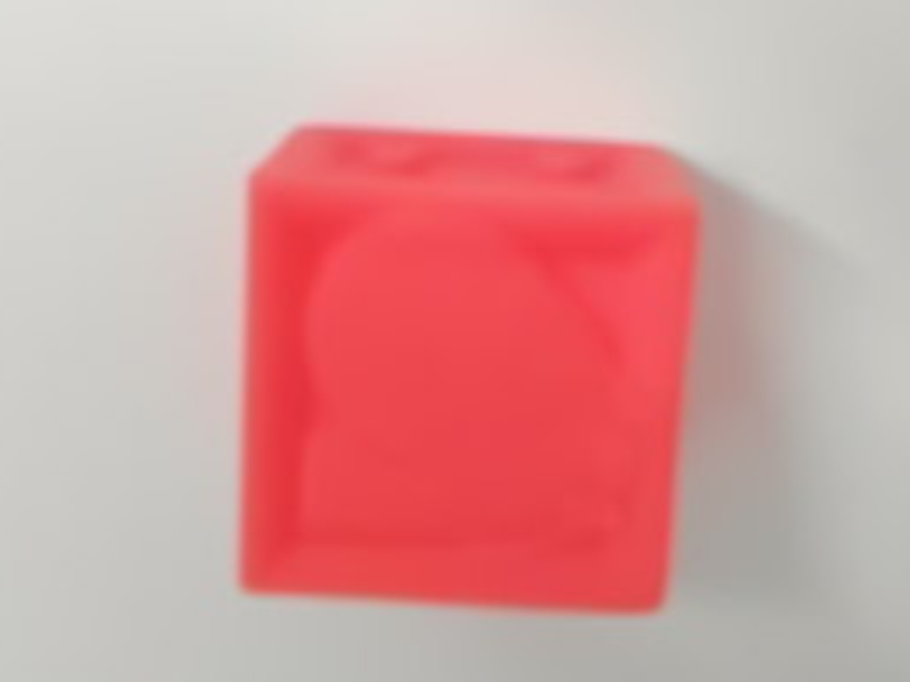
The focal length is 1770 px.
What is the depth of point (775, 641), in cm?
28.3
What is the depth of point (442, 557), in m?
0.222
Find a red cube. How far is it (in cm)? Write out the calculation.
Location: (467, 299)
Edge pixels: (251, 356), (681, 381)
Size in the image = √((681 - 251)² + (381 - 356)²) = 431 px
True size ≈ 5.3 cm
Distance from the camera = focal length × true size / size in the image = 1770 × 5.3 / 431 = 21.8 cm
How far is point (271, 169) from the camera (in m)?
0.211
